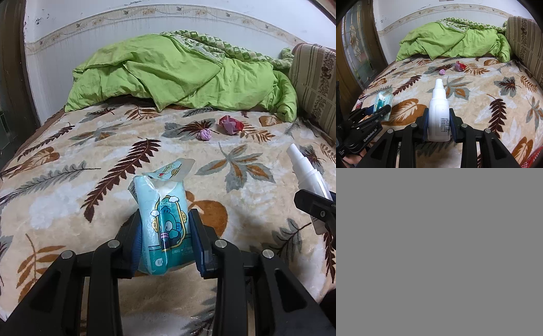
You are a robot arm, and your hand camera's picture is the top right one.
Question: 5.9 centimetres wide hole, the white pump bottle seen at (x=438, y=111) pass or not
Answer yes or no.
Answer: yes

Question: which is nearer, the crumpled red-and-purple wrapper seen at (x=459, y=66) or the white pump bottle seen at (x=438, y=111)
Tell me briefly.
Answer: I'd say the white pump bottle.

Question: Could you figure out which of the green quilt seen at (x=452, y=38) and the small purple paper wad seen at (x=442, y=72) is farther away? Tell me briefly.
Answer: That's the green quilt.

